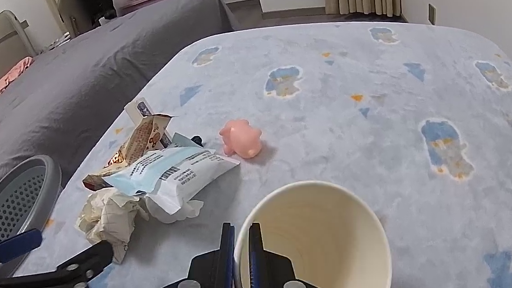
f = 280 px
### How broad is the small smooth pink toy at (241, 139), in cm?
3.8

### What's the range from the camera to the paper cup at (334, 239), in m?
0.134

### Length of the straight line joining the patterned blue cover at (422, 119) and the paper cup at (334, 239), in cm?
21.8

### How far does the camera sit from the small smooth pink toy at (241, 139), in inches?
10.6

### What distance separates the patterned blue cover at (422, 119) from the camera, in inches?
10.1

